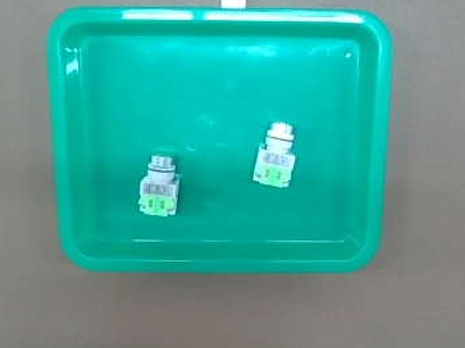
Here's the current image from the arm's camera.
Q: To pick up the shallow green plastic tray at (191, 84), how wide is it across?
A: Roughly 0.330 m
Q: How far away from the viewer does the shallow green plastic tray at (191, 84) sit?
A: Roughly 0.528 m
